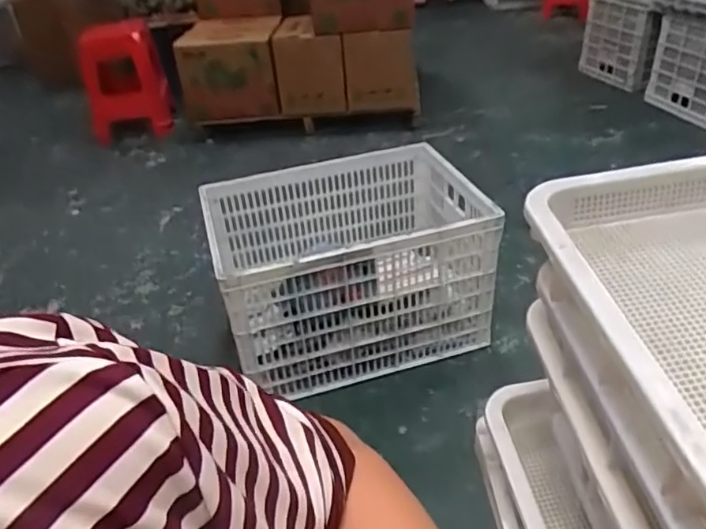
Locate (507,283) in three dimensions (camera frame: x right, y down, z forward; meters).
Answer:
(0.464, 0.056, 1.755)

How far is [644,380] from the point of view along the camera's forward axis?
0.383 meters

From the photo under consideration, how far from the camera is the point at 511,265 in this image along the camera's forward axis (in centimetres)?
184.1

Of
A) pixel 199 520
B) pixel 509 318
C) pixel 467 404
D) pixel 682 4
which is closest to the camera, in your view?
pixel 199 520

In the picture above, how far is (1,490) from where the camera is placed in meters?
0.155

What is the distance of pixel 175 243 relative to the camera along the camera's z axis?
232.4 centimetres

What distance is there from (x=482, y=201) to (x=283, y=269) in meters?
0.530

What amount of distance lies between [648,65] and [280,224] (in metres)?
1.914

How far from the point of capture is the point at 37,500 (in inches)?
6.26

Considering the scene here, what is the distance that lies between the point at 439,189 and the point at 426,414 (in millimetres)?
587

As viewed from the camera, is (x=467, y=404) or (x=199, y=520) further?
(x=467, y=404)

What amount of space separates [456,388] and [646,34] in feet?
6.423

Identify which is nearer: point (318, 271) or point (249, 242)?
point (318, 271)

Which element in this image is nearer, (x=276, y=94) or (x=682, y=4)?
(x=682, y=4)

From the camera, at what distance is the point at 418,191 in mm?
1670

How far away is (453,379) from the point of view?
1536mm

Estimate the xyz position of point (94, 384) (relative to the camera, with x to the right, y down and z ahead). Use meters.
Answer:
(-0.083, 0.038, 0.186)

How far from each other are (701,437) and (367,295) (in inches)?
40.62

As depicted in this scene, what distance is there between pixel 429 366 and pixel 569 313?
1.052 metres

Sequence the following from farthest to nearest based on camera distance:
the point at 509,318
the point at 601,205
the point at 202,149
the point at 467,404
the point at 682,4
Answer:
1. the point at 202,149
2. the point at 682,4
3. the point at 509,318
4. the point at 467,404
5. the point at 601,205

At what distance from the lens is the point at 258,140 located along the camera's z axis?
102.86 inches

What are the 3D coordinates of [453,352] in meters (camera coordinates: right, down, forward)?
(0.269, 0.235, 1.556)

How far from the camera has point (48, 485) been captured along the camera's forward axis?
163 mm
